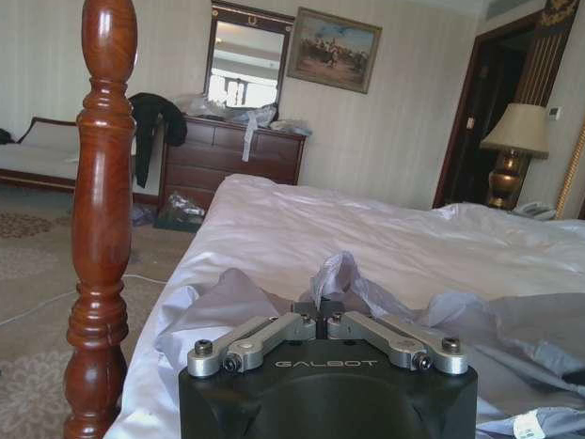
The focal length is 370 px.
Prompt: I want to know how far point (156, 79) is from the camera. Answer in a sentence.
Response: Its depth is about 3.39 m.

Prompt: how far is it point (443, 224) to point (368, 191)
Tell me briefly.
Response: 2.42 m or so.

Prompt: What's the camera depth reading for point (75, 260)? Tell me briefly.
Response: About 0.63 m from the camera.

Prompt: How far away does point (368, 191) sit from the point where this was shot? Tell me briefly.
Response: Looks like 3.91 m.

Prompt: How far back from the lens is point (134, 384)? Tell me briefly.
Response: Maybe 0.33 m.

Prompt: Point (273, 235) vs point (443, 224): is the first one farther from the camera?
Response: no

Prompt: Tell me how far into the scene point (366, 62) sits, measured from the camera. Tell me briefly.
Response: Somewhere near 3.58 m.

